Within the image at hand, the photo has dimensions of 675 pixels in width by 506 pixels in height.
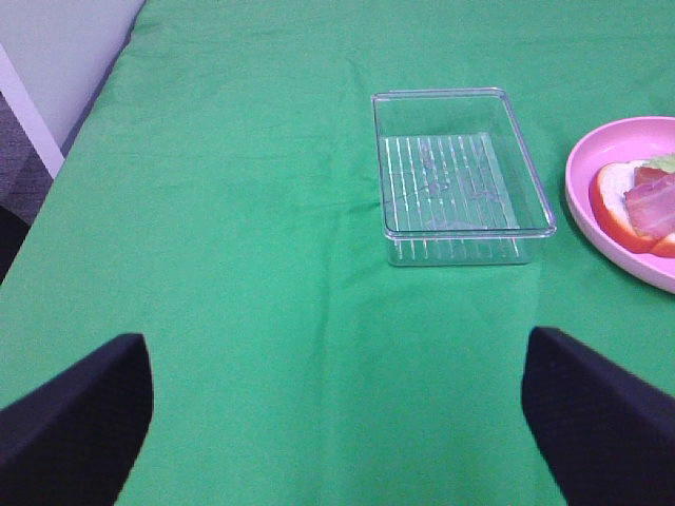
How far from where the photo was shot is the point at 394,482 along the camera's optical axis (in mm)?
333

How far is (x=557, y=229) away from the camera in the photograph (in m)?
0.47

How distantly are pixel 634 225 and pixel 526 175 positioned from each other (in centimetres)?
9.5

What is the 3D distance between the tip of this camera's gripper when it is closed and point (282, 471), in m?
0.25

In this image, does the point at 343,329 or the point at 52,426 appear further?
the point at 343,329

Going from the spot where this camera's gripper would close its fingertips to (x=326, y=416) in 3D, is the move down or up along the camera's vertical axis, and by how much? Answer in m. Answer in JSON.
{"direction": "down", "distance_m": 0.097}

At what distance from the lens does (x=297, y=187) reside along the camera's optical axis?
0.51m

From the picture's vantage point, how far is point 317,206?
0.49 meters

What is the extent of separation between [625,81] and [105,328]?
0.61 m

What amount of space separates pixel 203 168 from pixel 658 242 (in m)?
0.42

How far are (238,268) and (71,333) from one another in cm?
13.7

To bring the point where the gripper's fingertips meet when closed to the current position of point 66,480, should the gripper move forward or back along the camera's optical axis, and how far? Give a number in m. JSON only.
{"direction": "back", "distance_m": 0.035}

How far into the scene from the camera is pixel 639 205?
447 millimetres

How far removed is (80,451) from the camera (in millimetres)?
90

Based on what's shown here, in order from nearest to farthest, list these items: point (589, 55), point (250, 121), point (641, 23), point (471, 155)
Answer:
point (471, 155)
point (250, 121)
point (589, 55)
point (641, 23)

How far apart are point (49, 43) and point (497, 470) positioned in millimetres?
578

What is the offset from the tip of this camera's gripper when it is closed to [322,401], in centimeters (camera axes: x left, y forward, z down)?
(0.9, 24.7, 8.9)

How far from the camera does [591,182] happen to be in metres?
0.49

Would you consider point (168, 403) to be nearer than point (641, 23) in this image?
Yes

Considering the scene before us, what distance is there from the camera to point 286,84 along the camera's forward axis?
0.62 m

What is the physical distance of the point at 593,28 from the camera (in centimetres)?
68.8

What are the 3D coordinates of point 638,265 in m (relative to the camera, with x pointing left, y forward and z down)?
(-0.236, 0.409, 0.027)

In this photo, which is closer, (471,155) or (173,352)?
(173,352)

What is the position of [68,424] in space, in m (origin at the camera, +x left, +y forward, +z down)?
(0.044, 0.086, 0.032)

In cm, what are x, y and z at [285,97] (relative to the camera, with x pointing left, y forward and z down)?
(5.8, 60.4, -15.4)

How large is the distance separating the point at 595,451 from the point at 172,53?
68.4 centimetres

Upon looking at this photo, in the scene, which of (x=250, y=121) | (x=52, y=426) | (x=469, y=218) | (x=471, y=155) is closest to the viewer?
(x=52, y=426)
